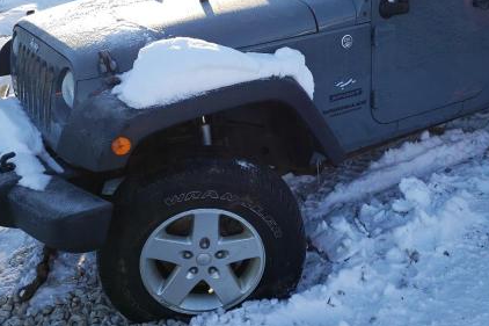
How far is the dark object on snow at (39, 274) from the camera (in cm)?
305.5
